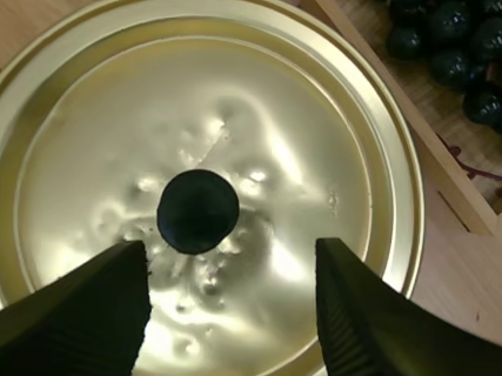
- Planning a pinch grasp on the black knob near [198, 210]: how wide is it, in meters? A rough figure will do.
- About 0.03 m.
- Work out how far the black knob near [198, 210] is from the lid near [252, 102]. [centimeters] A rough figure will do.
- They're about 5 cm apart.
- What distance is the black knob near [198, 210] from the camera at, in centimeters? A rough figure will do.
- 14 cm, roughly.
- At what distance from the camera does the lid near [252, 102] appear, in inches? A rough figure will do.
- It's 7 in away.
